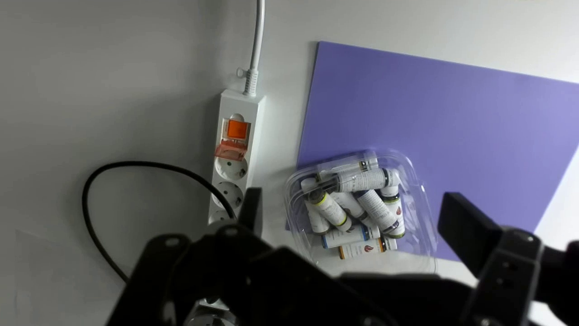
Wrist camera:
Checking: how far is the point at (116, 211) from the scale at (485, 0)? [millimeters] Leave out the unit.
not in view
What's the depth to the container at (416, 213)? [millimeters] Leave out the unit.
452
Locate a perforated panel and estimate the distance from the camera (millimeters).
can't see any perforated panel
